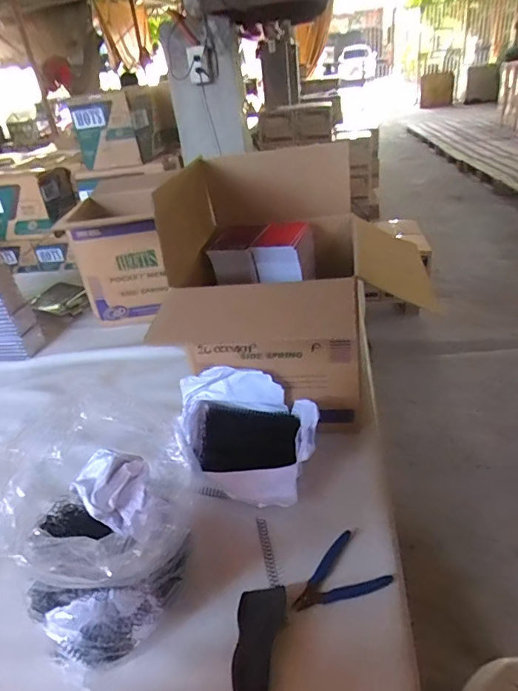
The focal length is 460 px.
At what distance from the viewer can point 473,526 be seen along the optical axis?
4.921 ft

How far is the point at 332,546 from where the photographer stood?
24.50 inches

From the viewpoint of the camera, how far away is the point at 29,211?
2048 mm

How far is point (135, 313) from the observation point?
1.19m

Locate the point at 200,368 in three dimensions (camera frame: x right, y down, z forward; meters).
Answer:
(-0.096, 0.038, 0.759)

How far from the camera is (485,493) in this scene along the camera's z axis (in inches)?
64.89

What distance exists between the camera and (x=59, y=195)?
2100 millimetres

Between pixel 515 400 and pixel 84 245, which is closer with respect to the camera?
pixel 84 245

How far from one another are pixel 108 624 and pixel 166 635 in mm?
76

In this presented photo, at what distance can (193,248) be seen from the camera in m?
0.74

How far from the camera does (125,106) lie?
176.7cm

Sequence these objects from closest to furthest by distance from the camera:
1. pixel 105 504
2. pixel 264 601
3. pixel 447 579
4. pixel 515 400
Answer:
pixel 105 504 < pixel 264 601 < pixel 447 579 < pixel 515 400

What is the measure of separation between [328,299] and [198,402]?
0.29 metres

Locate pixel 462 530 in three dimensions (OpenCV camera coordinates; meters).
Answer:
(0.650, 0.591, 1.487)

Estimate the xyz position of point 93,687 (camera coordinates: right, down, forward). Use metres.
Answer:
(-0.181, 0.375, 0.510)

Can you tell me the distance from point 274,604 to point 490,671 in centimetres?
39.2

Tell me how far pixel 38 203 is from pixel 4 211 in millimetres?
195

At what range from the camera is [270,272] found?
82.6cm

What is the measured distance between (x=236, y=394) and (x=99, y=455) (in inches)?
10.19

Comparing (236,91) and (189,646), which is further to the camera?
(236,91)

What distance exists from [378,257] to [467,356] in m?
1.54

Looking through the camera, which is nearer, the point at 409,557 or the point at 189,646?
the point at 189,646

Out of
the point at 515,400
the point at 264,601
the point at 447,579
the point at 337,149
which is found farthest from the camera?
the point at 515,400
